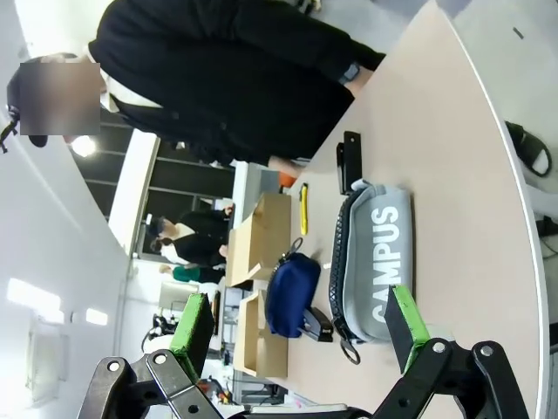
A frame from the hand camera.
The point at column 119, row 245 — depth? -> approx. 194.4 inches
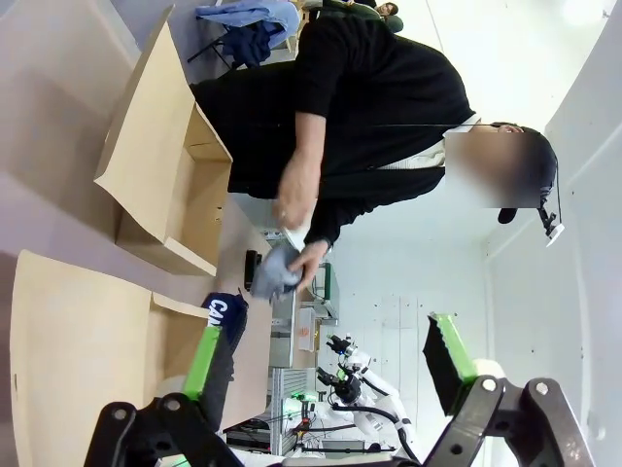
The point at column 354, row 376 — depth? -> approx. 45.2 inches
